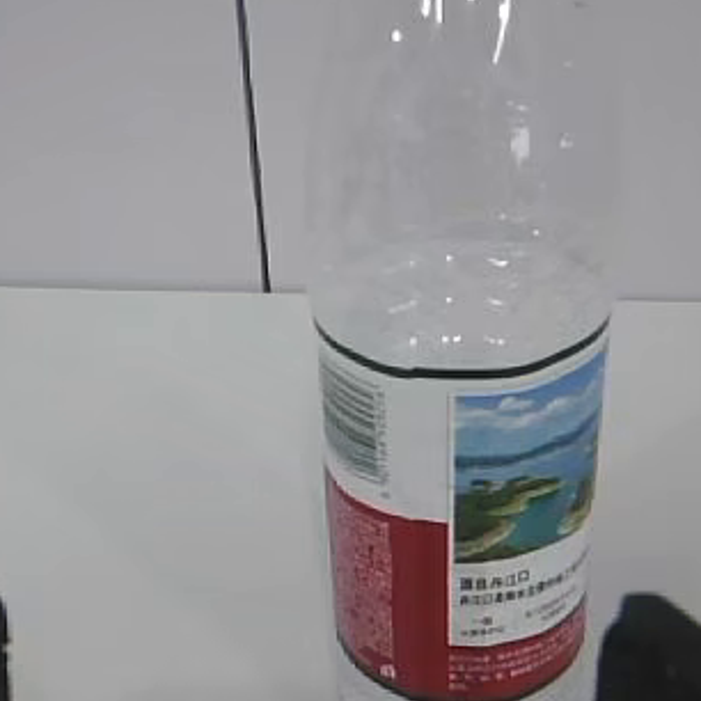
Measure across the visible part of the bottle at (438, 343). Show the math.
Real size ~ 5.7 cm
Endpoints: (319, 343), (605, 343)
Size in the image = 605 - 319 = 286 px
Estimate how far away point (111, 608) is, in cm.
35.1
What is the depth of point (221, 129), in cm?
48.5
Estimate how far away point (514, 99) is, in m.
0.199
